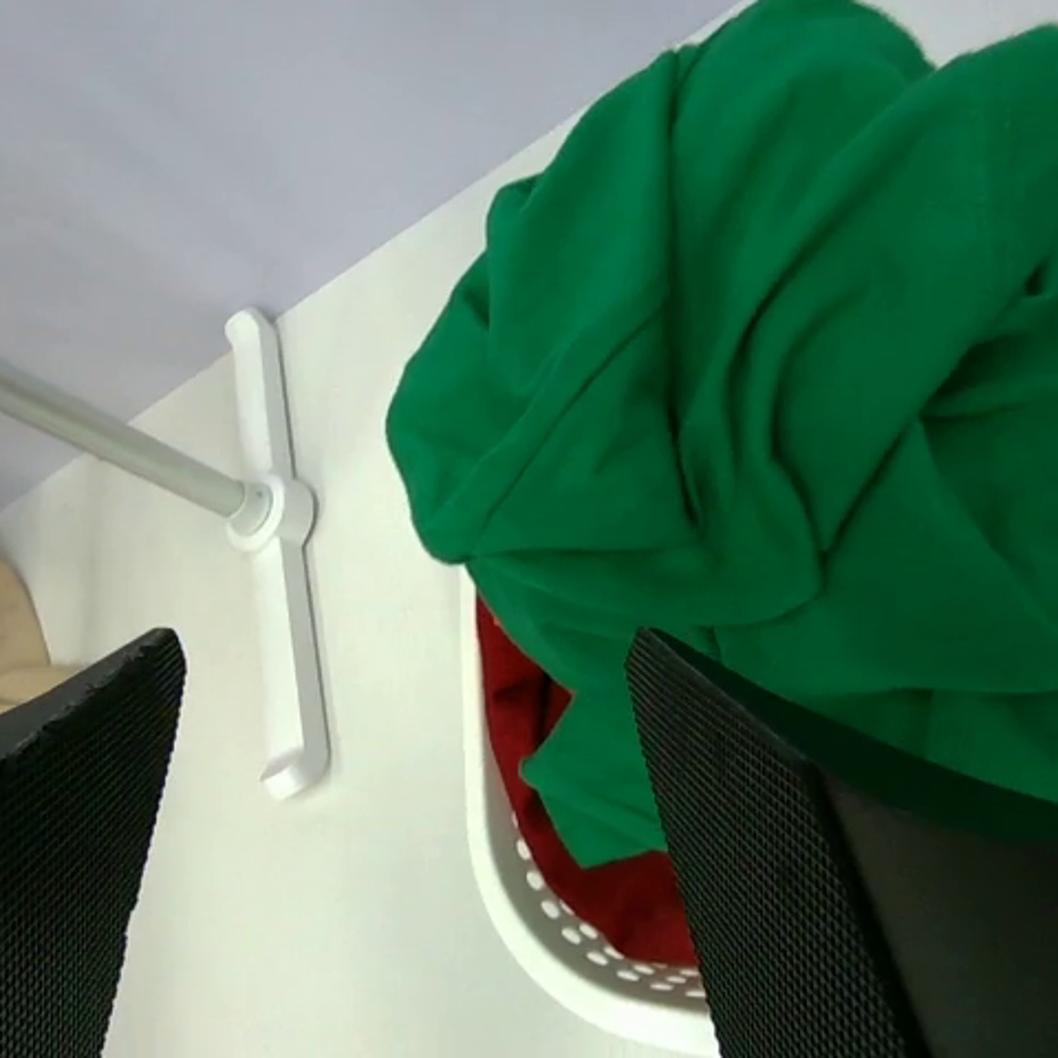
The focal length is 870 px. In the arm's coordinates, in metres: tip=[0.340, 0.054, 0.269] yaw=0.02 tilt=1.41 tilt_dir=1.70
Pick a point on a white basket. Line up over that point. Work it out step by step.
White basket: pixel (635, 1001)
Spot straight below the gripper: (794, 849)
Error right in the image ≈ -0.036 m
Error up in the image ≈ -0.052 m
Image right, in the arm's axes = (cos(yaw), sin(yaw)) = (cos(0.02), sin(0.02)) = (1.000, 0.020)
Image up, in the arm's axes = (-sin(yaw), cos(yaw)) = (-0.020, 1.000)
Move = error right · image right + error up · image up = -0.036 · (1.000, 0.020) + (-0.052) · (-0.020, 1.000) = (-0.035, -0.053) m
Target = tip + move = (0.340, 0.054) + (-0.035, -0.053) = (0.305, 0.001) m
Distance to move = √((-0.035)² + (-0.053)²) = 0.064 m
Lined up to begin with (within 0.02 m)? 0.064 ≥ 0.02, so no
